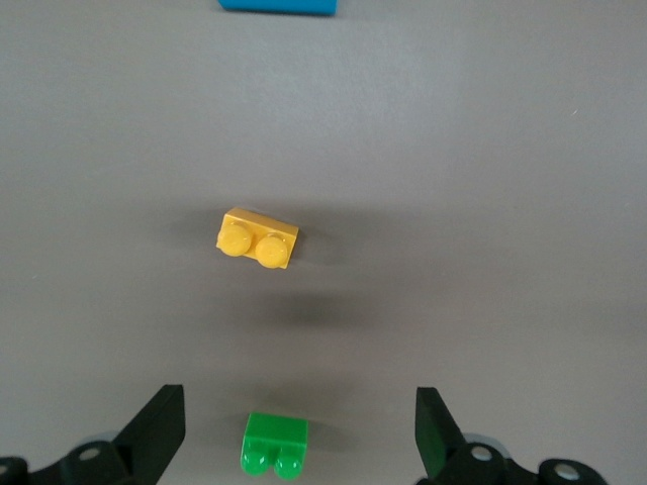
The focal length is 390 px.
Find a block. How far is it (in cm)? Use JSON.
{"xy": [250, 234], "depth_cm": 32.3}
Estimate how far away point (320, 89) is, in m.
0.336
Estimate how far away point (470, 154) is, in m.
0.353
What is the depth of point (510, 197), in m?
0.364
